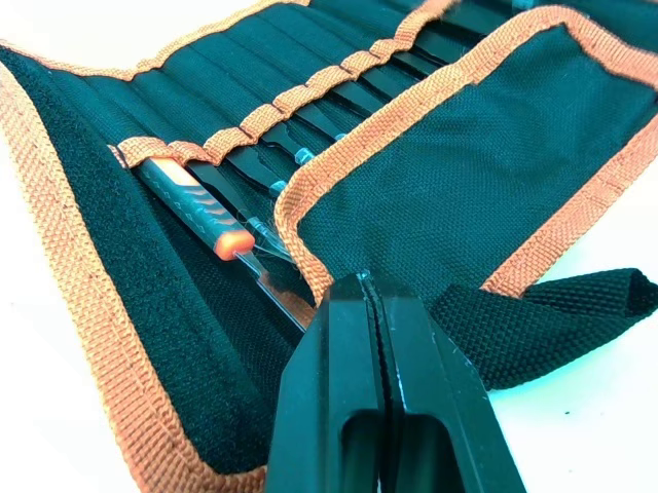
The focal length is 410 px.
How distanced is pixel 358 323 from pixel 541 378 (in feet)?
0.184

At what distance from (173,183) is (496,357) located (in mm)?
96

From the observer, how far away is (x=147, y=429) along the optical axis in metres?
0.076

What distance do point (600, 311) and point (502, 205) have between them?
0.127 ft

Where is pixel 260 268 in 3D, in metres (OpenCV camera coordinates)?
(-0.018, 0.006, 0.105)

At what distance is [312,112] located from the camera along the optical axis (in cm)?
13.6

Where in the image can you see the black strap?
(544,319)

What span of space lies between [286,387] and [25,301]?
3.44 inches

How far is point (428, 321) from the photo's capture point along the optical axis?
72mm

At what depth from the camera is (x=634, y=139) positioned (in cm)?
12.7

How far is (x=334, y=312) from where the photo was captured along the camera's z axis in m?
0.073

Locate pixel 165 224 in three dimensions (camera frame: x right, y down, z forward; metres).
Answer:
(-0.046, -0.006, 0.113)

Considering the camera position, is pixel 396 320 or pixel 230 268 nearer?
pixel 396 320

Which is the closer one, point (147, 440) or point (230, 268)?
point (147, 440)

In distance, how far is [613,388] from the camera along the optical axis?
0.307 ft

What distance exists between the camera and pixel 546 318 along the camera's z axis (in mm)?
92

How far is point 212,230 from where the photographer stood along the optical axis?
10.5cm
